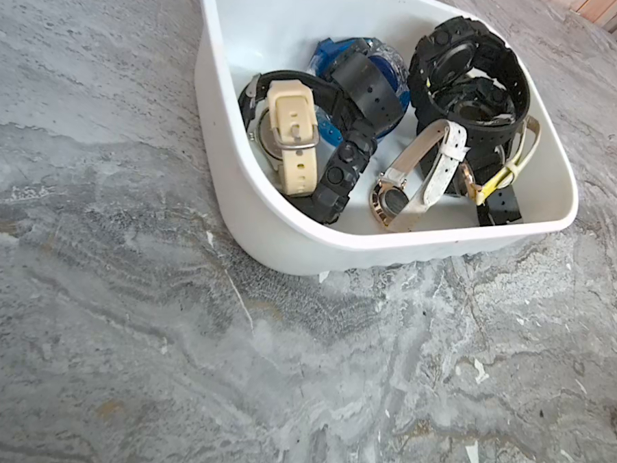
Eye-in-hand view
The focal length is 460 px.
Prompt: Give me the direct distance from pixel (522, 401) to pixel (117, 268). (in cm) Use a full sentence.
Response: Taking depth into account, pixel (522, 401) and pixel (117, 268) are 24.3 cm apart.

Prompt: Which is nearest the camera out of pixel (529, 136) and pixel (265, 365)? Use a full sentence.
Response: Of pixel (529, 136) and pixel (265, 365), nearest the camera position is pixel (265, 365).

Prompt: What's the distance between pixel (185, 453) and pixel (55, 130), in cm? Use a full sentence.
Response: The straight-line distance between pixel (185, 453) and pixel (55, 130) is 14.3 cm.

Prompt: From pixel (265, 365), how far is pixel (143, 138), in cm? Use a full sentence.
Response: As the crow flies, pixel (265, 365) to pixel (143, 138) is 11.9 cm.

Prompt: Camera-to-pixel (522, 401) range, in cm? Use a full sentence.
Response: The distance from the camera to pixel (522, 401) is 27.9 cm.

Prompt: How far is pixel (117, 268) from where the picture was taken, in cm? Use a full sentence.
Response: As far as I can tell, pixel (117, 268) is 21.6 cm from the camera.

